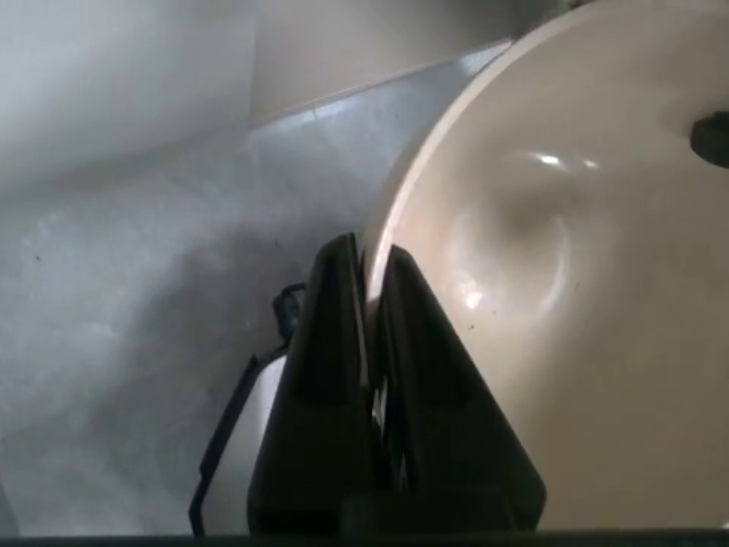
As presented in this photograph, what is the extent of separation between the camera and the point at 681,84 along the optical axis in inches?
5.69

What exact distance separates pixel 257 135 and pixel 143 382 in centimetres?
36.2

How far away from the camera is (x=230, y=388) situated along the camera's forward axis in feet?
2.136

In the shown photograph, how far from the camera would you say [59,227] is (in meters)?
0.593

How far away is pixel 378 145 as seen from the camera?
0.726 m

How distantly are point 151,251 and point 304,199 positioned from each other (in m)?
0.217

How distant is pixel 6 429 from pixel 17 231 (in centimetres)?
24.4

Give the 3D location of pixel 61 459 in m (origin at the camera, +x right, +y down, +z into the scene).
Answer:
(-0.381, 0.234, 0.587)

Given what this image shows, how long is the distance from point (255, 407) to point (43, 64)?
312 millimetres

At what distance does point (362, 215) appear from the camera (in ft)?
2.345

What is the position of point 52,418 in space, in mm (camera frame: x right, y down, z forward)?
(-391, 182, 585)

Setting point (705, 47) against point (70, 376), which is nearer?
point (705, 47)

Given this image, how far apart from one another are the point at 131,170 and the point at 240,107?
0.447 ft

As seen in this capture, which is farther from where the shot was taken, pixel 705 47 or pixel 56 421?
pixel 56 421

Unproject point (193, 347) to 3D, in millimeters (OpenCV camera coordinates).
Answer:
(-227, 97, 638)

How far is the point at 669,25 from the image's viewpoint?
0.125 metres

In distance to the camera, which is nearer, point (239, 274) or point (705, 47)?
point (705, 47)

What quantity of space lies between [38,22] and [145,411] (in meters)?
0.529

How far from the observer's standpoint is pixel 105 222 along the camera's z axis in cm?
60.9

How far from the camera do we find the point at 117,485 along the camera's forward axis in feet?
1.989

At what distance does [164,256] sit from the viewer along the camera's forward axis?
24.82 inches
